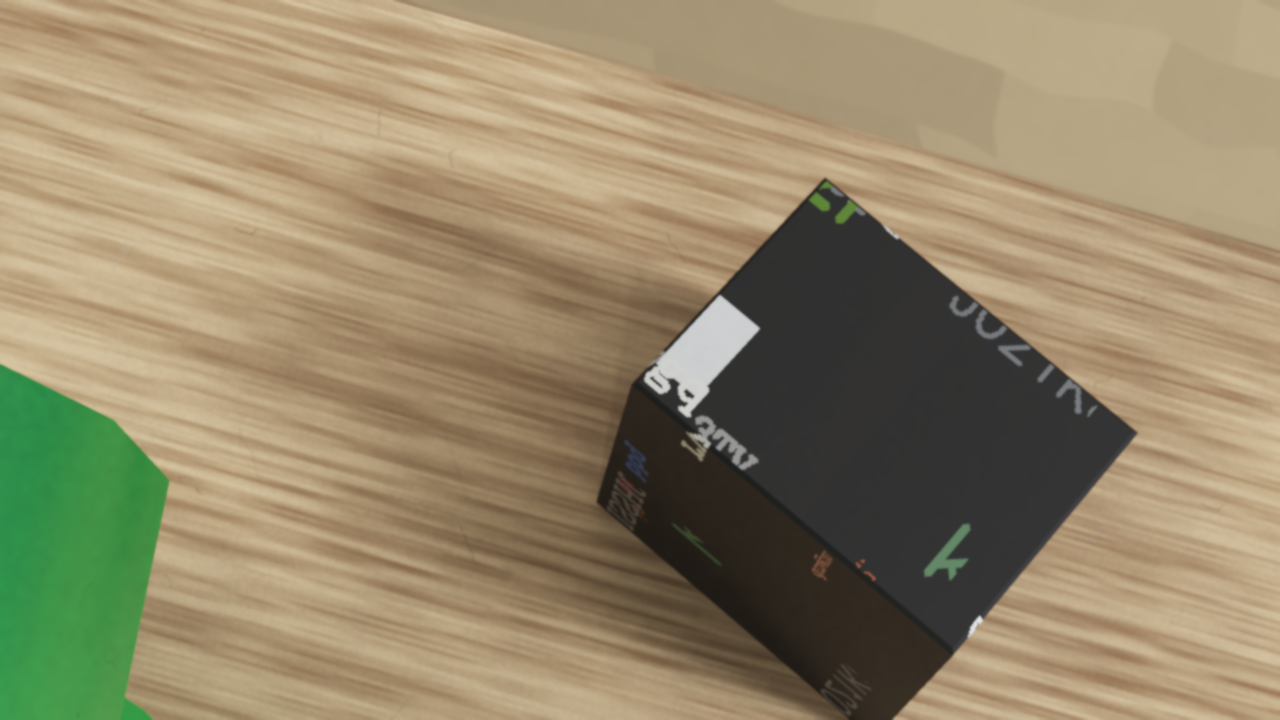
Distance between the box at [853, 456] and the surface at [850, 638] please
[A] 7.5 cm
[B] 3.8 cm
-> [B] 3.8 cm
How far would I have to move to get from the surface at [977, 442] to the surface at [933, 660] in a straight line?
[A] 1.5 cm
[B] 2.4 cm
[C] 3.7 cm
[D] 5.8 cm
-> [C] 3.7 cm
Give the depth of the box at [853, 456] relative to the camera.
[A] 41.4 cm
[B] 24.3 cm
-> [A] 41.4 cm
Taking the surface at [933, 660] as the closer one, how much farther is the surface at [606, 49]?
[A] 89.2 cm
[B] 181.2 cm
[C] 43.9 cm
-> [A] 89.2 cm
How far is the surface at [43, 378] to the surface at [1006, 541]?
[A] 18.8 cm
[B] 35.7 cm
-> [A] 18.8 cm
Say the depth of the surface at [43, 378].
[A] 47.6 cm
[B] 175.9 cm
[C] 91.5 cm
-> [A] 47.6 cm
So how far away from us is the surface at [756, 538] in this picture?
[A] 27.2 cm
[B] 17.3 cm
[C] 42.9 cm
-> [C] 42.9 cm
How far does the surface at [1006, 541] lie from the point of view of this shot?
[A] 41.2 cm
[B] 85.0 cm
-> [A] 41.2 cm
